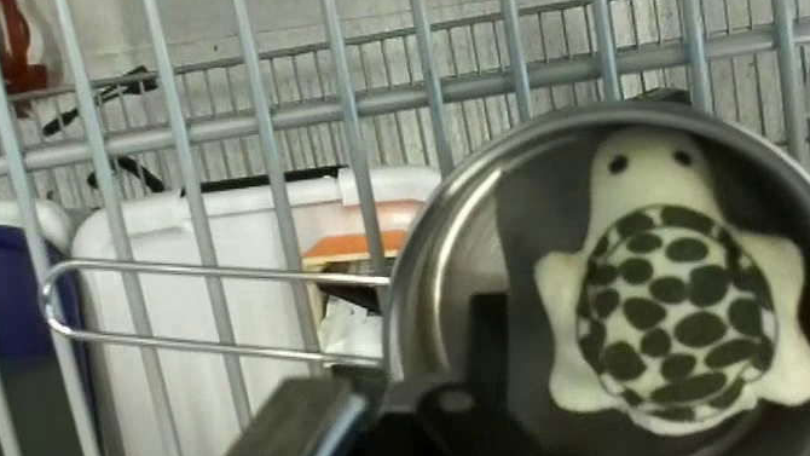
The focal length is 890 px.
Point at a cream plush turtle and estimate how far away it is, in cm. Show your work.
Position in the image: (677, 290)
Edge pixels: (635, 127), (698, 431)
Span in pixels = sqrt((698 - 635)^2 + (431 - 127)^2) = 310 px
Actual span ≈ 6.4 cm
Distance from the camera = focal length * actual span / span in pixels = 890 * 6.4 / 310 = 18.4 cm
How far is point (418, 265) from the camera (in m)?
0.185
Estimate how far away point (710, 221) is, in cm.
18.1
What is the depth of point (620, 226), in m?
0.183
